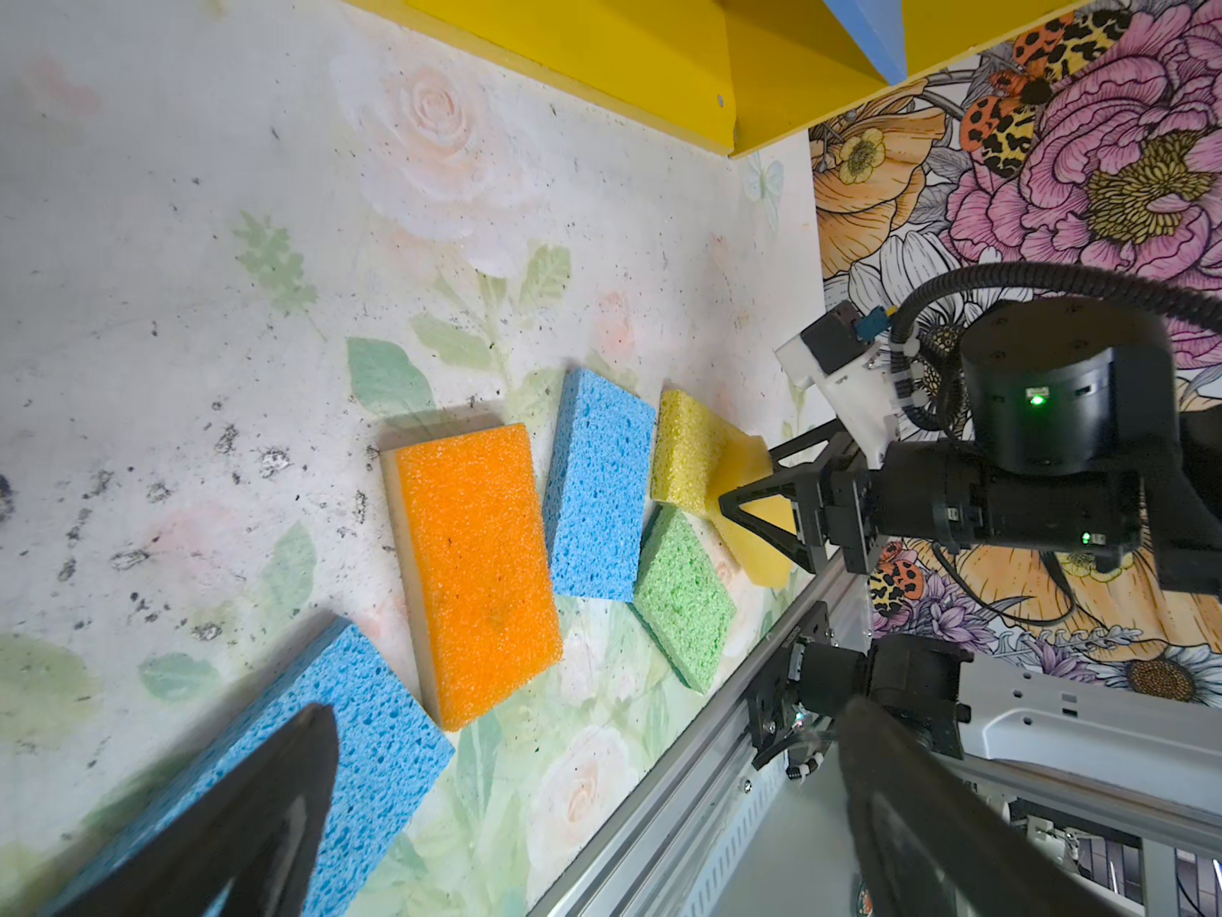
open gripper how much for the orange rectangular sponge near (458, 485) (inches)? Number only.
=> 2.7
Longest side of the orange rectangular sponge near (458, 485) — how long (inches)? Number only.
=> 4.5
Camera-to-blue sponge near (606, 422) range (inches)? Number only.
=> 12.2
